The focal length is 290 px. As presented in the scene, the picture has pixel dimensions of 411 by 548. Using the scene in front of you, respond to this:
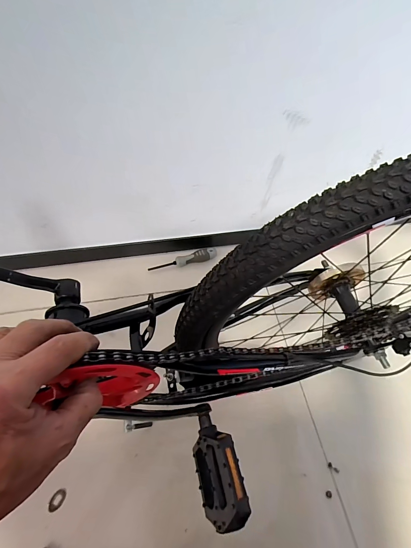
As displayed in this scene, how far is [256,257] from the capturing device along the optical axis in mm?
250

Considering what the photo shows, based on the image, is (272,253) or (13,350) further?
(272,253)

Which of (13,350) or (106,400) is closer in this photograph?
(13,350)

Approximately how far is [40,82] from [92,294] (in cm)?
41.9

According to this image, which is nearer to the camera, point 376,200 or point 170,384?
point 376,200

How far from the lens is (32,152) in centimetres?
54.1

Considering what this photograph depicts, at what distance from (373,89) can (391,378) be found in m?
1.309

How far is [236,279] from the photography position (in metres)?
0.262

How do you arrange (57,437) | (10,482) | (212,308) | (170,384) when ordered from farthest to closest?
1. (170,384)
2. (212,308)
3. (57,437)
4. (10,482)

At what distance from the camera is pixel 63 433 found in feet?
0.637

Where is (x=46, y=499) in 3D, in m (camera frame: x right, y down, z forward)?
(-0.268, 0.381, 0.482)

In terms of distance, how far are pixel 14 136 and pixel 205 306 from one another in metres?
0.477

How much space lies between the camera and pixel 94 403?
218 millimetres

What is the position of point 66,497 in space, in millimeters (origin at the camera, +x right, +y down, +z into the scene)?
(-243, 392, 501)

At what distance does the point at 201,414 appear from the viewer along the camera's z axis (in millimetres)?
341

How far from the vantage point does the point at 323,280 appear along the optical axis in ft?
1.480

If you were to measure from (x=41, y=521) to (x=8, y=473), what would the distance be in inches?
17.54

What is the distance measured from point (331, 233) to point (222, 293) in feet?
0.356

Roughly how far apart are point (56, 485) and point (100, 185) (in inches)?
24.45

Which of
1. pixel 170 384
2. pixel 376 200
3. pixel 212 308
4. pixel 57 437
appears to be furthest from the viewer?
pixel 170 384

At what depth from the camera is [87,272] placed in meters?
0.598

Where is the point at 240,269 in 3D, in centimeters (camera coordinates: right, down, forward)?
(3.2, -0.4, 25.9)

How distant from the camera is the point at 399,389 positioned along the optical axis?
0.609m
